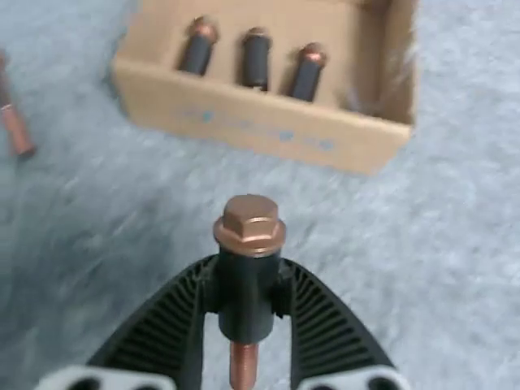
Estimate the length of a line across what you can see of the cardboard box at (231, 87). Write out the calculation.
Real span ≈ 16.1 cm
Endpoints: (114, 87), (416, 87)
Span in the image = 416 − 114 = 302 px
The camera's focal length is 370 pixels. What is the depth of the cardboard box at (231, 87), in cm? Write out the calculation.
Depth = focal length × real span ÷ span in the image = 370 × 16.1 ÷ 302 = 19.7 cm
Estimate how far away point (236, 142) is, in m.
0.218
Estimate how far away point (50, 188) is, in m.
0.200
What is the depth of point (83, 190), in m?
0.202
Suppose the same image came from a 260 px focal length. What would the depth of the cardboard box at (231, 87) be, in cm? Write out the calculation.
Depth = focal length × real span ÷ span in the image = 260 × 16.1 ÷ 302 = 13.9 cm
